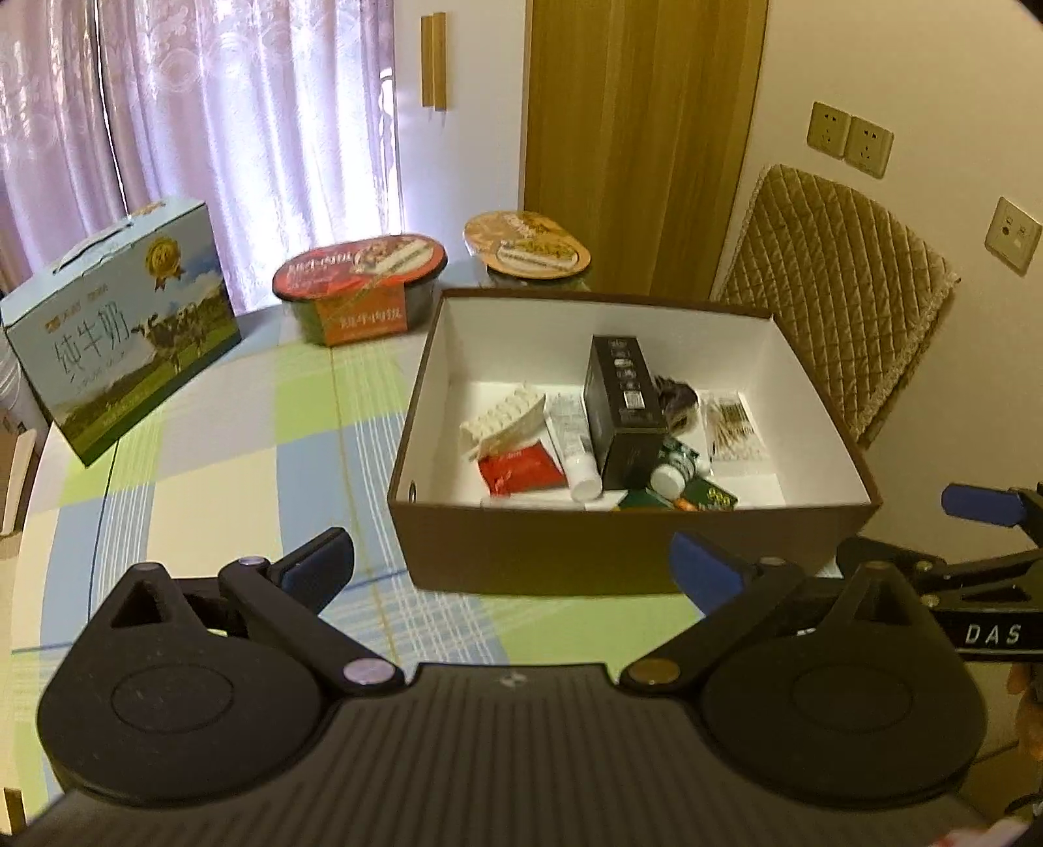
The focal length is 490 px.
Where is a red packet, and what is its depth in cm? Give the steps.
Pixel: (527, 468)
Endpoints: (485, 481), (554, 463)
Apparent span = √((554 − 485)² + (481 − 463)²) = 71 px
True span ≈ 6.0 cm
Depth = focal length × true span ÷ apparent span = 490 × 6.0 ÷ 71 = 41.4 cm
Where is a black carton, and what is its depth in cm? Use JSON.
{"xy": [628, 425], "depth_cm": 36.5}
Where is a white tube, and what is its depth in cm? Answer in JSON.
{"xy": [566, 419], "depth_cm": 47.0}
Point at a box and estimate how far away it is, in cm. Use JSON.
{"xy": [490, 342], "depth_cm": 47.5}
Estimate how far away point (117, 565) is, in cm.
32.4
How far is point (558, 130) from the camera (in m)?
0.626
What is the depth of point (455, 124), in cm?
82.4
